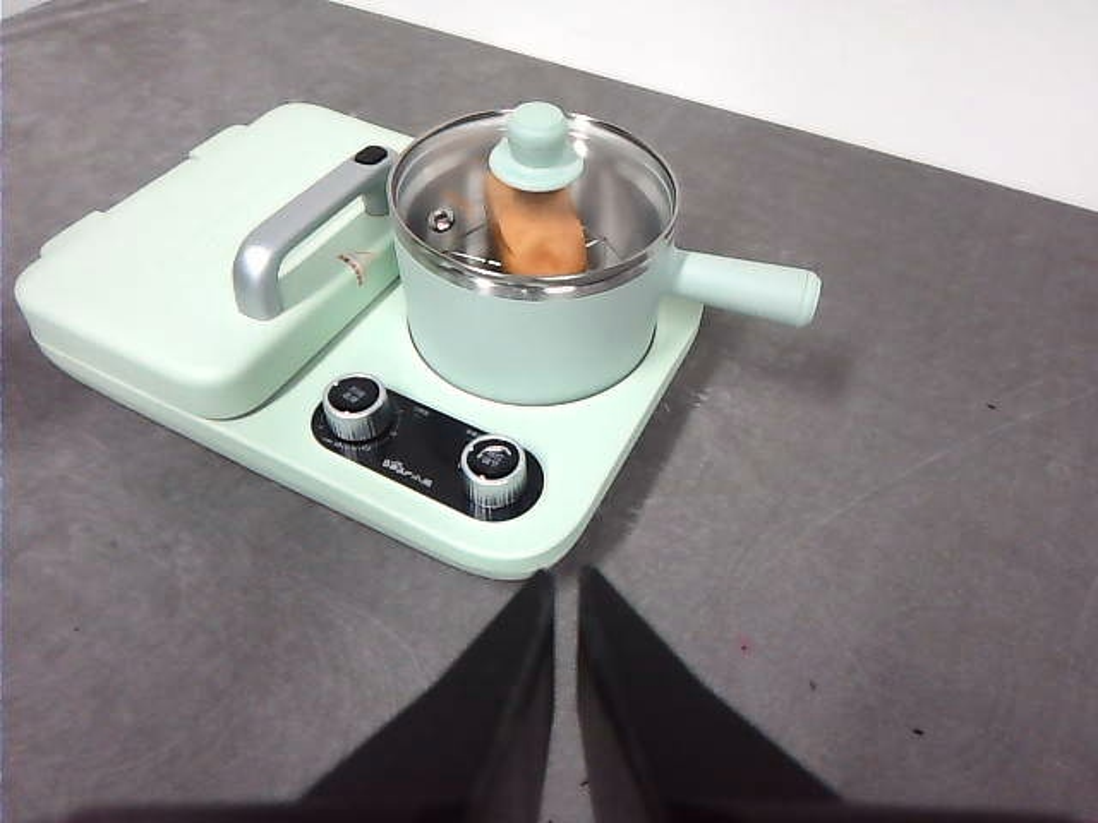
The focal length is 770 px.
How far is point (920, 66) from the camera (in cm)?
67.2
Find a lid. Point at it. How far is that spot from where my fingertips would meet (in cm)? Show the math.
Where the fingertips would meet: pixel (568, 594), depth: about 12.3 cm
Lid: pixel (536, 146), depth: about 38.6 cm
Forward = object depth - fingertip depth = 38.6 - 12.3 = 26.3 cm
Right of the fingertips: about -1.4 cm
Down from the fingertips: about -16.1 cm
Total distance = sqrt(forward^2 + right^2 + down^2) = sqrt(26.3^2 + (-1.4)^2 + (-16.1)^2) = 30.9 cm
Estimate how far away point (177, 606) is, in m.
0.41
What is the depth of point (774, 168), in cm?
69.7
